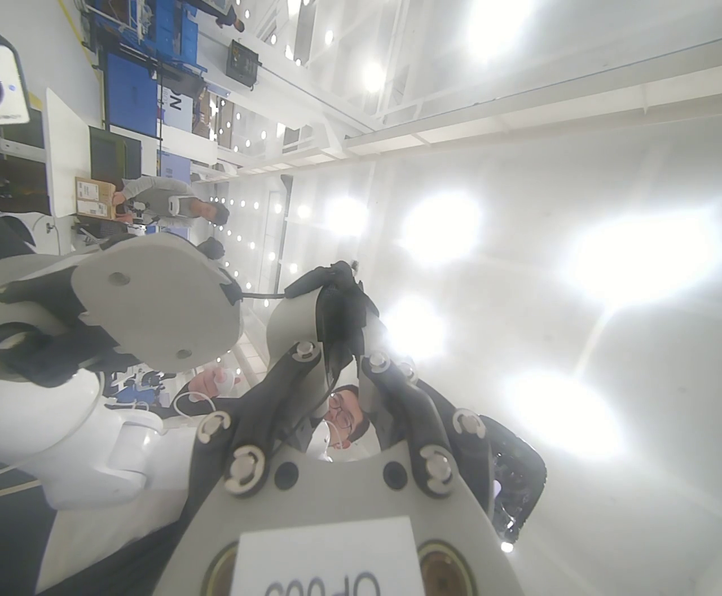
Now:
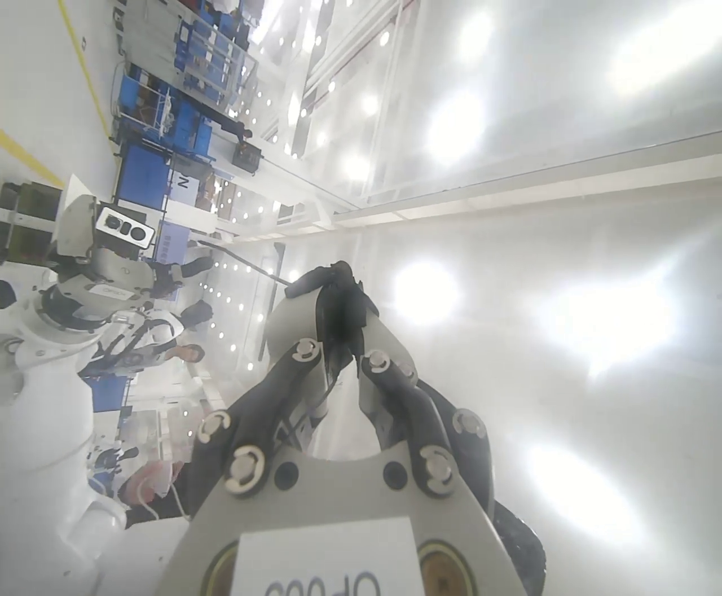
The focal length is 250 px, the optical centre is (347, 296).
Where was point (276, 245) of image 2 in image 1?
[283, 178]
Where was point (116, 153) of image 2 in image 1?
[95, 65]
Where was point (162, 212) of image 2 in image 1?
[158, 139]
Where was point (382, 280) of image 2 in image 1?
[396, 217]
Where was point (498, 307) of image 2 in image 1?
[519, 245]
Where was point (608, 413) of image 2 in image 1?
[614, 351]
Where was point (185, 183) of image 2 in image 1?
[177, 103]
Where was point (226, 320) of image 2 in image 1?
[239, 258]
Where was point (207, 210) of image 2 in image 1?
[206, 136]
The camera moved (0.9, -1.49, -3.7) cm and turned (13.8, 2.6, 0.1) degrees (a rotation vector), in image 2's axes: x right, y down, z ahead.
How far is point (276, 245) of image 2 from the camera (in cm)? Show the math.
In image 1: (283, 178)
Lens distortion: small
Without the rotation = (283, 178) rotated by (-13.8, -2.6, -0.1) degrees = (276, 244)
Disparity in y = 244 - 245 = -1 px, too small to triangulate
Depth ~ 707.6 cm
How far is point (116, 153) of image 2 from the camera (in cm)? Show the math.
In image 1: (95, 65)
Lens distortion: small
Without the rotation = (95, 65) rotated by (-13.8, -2.6, -0.1) degrees = (116, 151)
Disparity in y = 151 - 153 = -2 px, too small to triangulate
Depth ~ 457.1 cm
